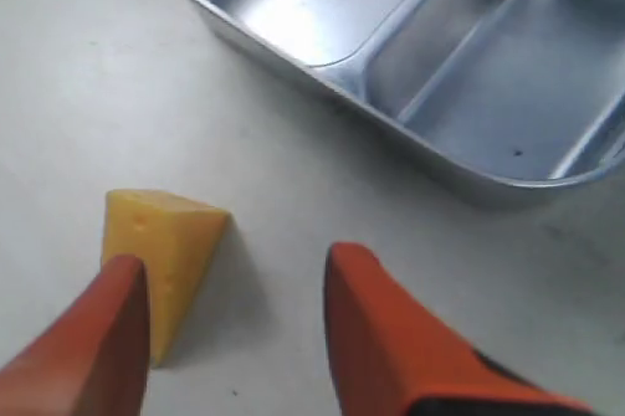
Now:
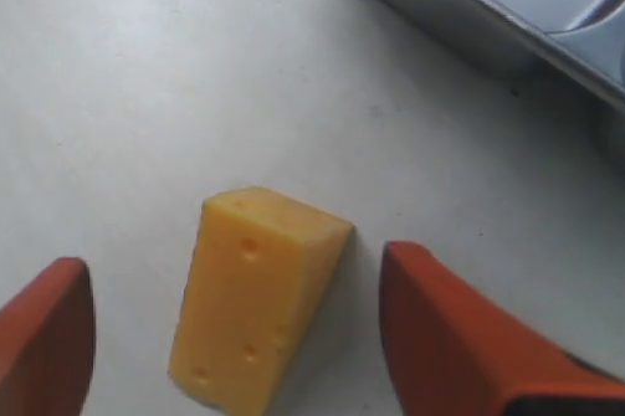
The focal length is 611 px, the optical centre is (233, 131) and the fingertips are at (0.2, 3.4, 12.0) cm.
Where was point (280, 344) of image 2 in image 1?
[168, 290]
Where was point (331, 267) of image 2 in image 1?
[211, 240]
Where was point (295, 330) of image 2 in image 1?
[180, 280]
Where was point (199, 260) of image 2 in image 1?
[107, 235]
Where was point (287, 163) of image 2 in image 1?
[182, 173]
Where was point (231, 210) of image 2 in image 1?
[127, 197]
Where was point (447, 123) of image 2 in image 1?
[290, 137]
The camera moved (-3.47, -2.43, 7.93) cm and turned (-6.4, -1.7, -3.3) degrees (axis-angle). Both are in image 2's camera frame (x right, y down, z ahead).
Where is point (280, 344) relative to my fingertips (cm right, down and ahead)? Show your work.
Match in image 1: (168, 290)
Lens distortion: small
Corrected for the turn = (168, 290) rotated by (6.4, 1.7, 3.3) degrees = (181, 215)
Parallax in y = 215 - 344 = -129 px
Pixels from centre = 215 - 131 = 84 px
Depth = (focal length * move down - pixels from centre * move ahead) / parallax = (611 * (-2.43) - 84 * 7.93) / (-129) = (-1484.73 - 666.12) / (-129) = -2150.85 / (-129) = 16.7 cm
Right of the camera = (x - centre x) * depth / focal length = (280 - 233) * 16.7 / 611 = 1.3 cm
Down from the camera = (y - centre y) * depth / focal length = (344 - 131) * 16.7 / 611 = 5.8 cm
Offset = (right, down, depth) - fingertips = (1.3, 5.8, 16.7) - (0.2, 3.4, 12.0) = (1.1, 2.4, 4.7) cm
If I closed now, would that point be between the fingertips? no
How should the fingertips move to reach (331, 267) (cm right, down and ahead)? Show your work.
Match in image 1: (211, 240)
Lens distortion: small
Corrected for the turn = (211, 240) rotated by (6.4, 1.7, 3.3) degrees = (225, 170)
Parallax in x = 225 - 331 = -106 px
Pixels from centre = 225 - 233 = -8 px
Depth = (focal length * move right - pixels from centre * move ahead) / parallax = (611 * (-3.47) - (-8) * 7.93) / (-106) = (-2120.17 - (-63.44)) / (-106) = -2056.73 / (-106) = 19.4 cm
Right of the camera = (x - centre x) * depth / focal length = (331 - 233) * 19.4 / 611 = 3.1 cm
Down from the camera = (y - centre y) * depth / focal length = (267 - 131) * 19.4 / 611 = 4.3 cm
Offset = (right, down, depth) - fingertips = (3.1, 4.3, 19.4) - (0.2, 3.4, 12.0) = (2.9, 0.9, 7.4) cm
If I closed now, would that point be between the fingertips? no
